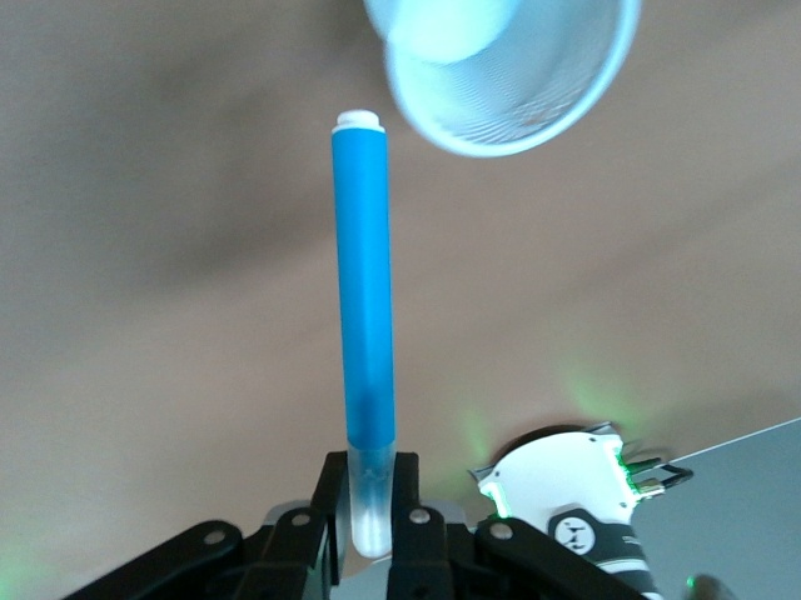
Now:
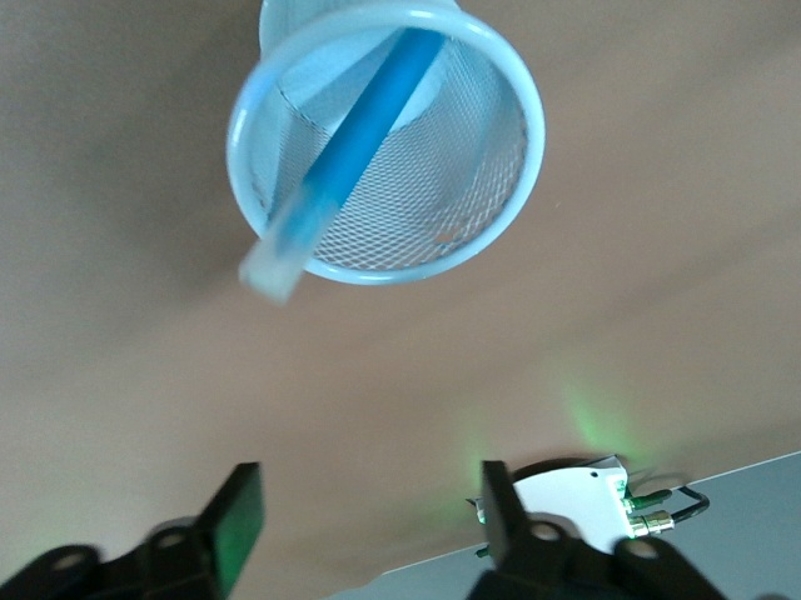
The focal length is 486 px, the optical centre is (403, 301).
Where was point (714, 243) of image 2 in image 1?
[715, 194]
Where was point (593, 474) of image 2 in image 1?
[592, 439]
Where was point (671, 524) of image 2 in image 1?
[661, 490]
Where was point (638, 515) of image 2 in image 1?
[632, 482]
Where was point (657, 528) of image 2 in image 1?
[649, 493]
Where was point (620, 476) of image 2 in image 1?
[616, 443]
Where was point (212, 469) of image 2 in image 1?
[230, 423]
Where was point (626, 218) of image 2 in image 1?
[645, 162]
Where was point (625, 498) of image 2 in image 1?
[620, 464]
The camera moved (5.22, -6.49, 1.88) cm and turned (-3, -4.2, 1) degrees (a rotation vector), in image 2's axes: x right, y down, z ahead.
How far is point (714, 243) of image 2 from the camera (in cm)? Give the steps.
Same point in image 1: (715, 194)
Lens distortion: small
Without the rotation = (715, 194) rotated by (3, 4.2, -1) degrees = (770, 154)
Shift in y = 154 - 243 = -89 px
Pixels from centre = 154 - 301 = -147 px
Depth = (focal length * move down - pixels from centre * move ahead) / shift = (486 * (-6.49) - (-147) * 1.88) / (-89) = (-3154.14 - (-276.36)) / (-89) = -2877.78 / (-89) = 32.3 cm
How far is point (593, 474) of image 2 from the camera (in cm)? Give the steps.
Same point in image 1: (592, 439)
Lens distortion: small
Without the rotation = (592, 439) rotated by (3, 4.2, -1) degrees = (634, 412)
Shift in y = 412 - 474 = -62 px
Pixels from centre = 412 - 301 = 111 px
Depth = (focal length * move down - pixels from centre * move ahead) / shift = (486 * (-6.49) - 111 * 1.88) / (-62) = (-3154.14 - 208.68) / (-62) = -3362.82 / (-62) = 54.2 cm
